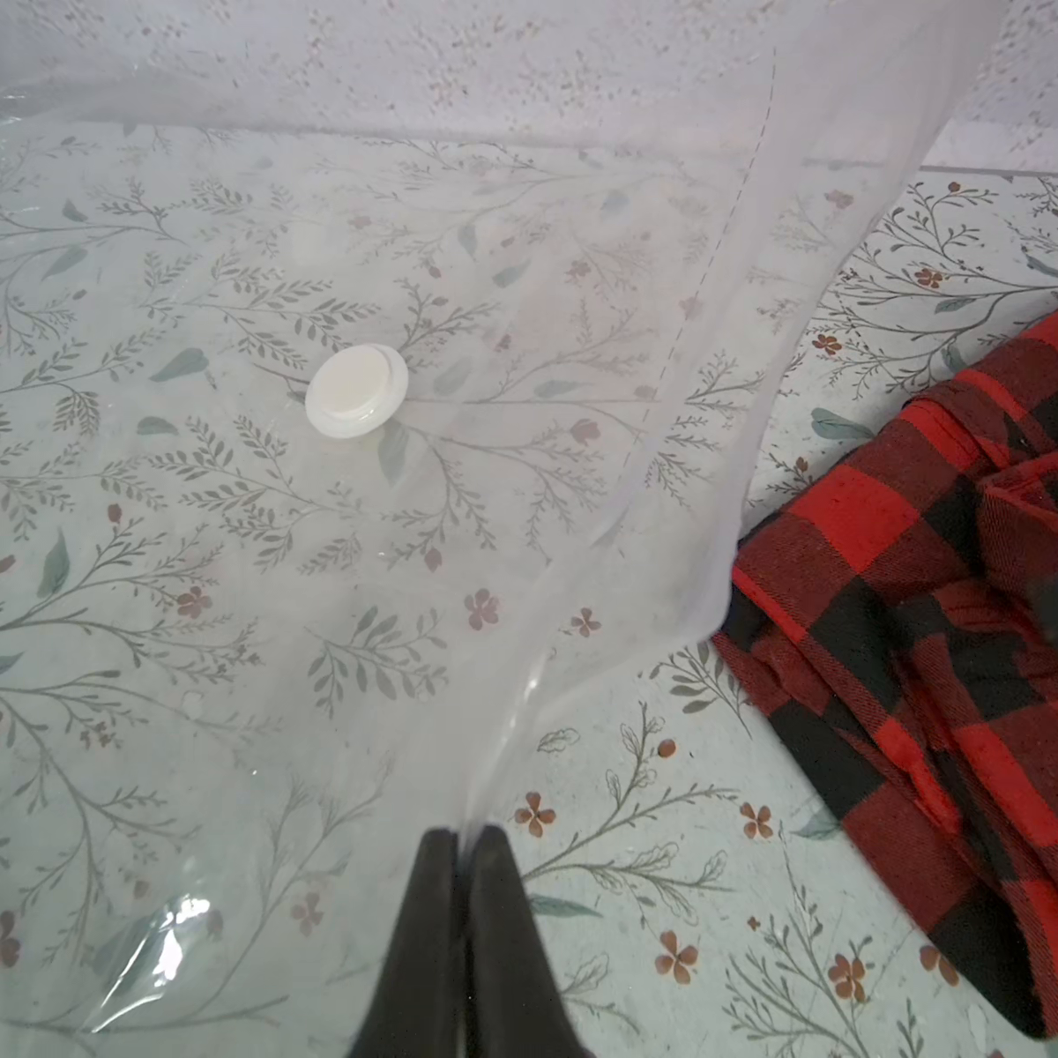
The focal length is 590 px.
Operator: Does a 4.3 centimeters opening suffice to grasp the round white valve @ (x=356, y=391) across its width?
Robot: No
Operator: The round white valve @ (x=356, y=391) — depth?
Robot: About 309 millimeters.
